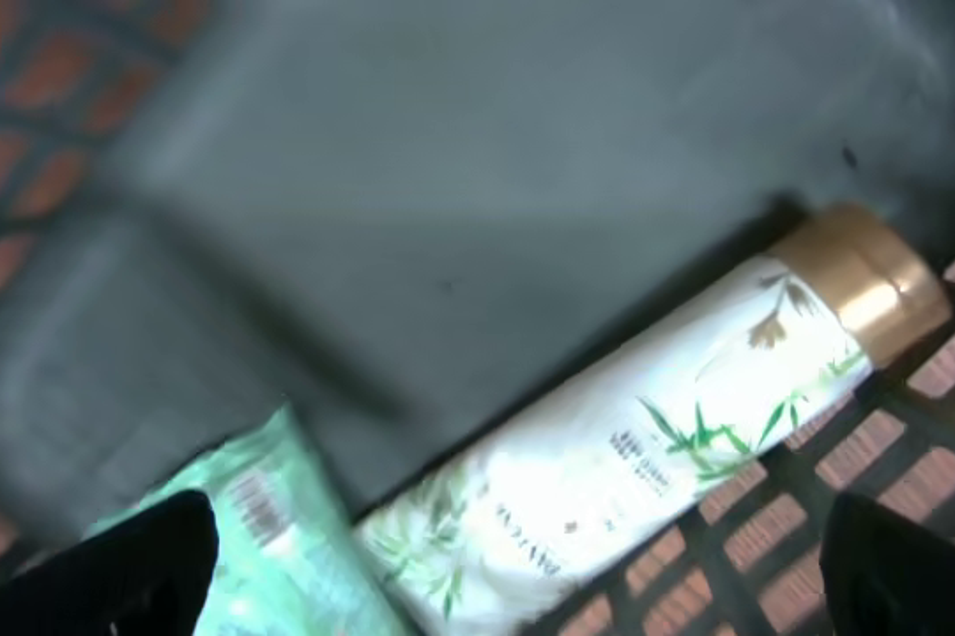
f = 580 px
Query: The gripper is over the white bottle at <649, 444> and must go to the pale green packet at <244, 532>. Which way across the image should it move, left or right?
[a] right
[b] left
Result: b
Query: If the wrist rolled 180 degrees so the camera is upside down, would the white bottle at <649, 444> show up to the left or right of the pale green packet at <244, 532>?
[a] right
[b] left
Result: b
